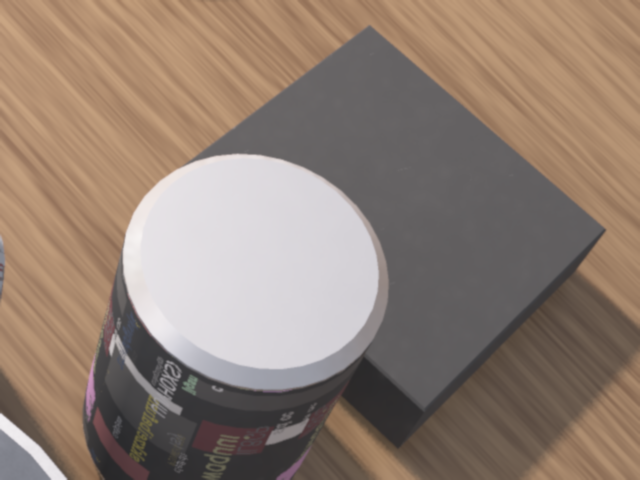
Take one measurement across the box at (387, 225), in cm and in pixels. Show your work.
Physical span ≈ 11.8 cm
Endpoints: (265, 103), (503, 341)
Apparent span = √((503 - 265)² + (341 - 103)²) = 337 px
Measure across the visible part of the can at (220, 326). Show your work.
Physical span ≈ 7.3 cm
Endpoints: (109, 298), (359, 362)
Apparent span = √((359 - 109)² + (362 - 298)²) = 258 px
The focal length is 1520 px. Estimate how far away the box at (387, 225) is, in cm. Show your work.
Depth = focal length · physical span / apparent span = 1520 · 11.8 / 337 = 53.2 cm
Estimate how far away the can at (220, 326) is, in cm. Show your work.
Depth = focal length · physical span / apparent span = 1520 · 7.3 / 258 = 43.0 cm
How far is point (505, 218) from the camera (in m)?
0.538
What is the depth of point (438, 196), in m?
0.536
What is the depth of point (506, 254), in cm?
53.0
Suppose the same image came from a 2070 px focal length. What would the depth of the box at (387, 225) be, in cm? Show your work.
Depth = focal length · physical span / apparent span = 2070 · 11.8 / 337 = 72.5 cm
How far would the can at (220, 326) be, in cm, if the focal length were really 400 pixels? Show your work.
Depth = focal length · physical span / apparent span = 400 · 7.3 / 258 = 11.3 cm
